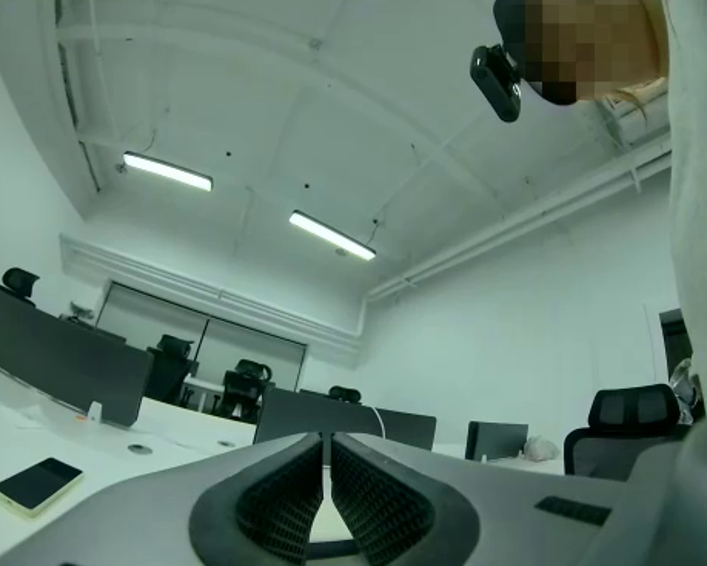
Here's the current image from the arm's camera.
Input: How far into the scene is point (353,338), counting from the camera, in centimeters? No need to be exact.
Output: Maybe 406 centimeters.
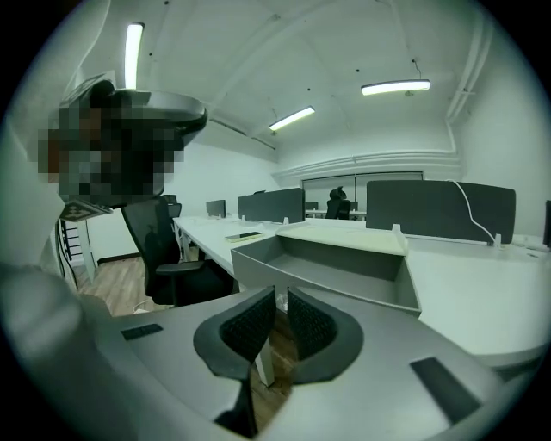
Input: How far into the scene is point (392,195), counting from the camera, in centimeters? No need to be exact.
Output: Maybe 46 centimeters.
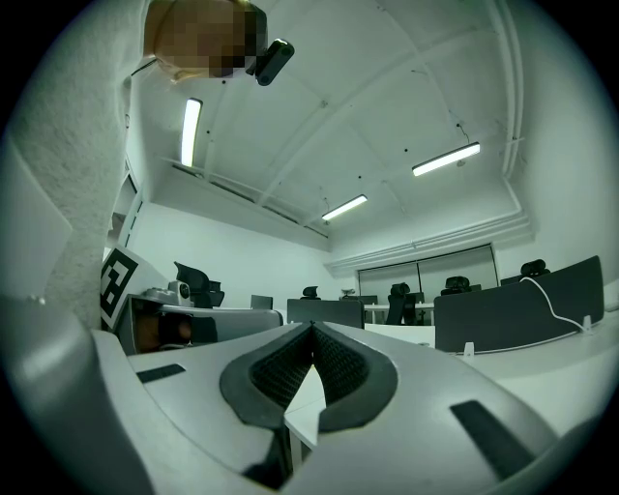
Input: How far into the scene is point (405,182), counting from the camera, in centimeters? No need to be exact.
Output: Maybe 275 centimeters.
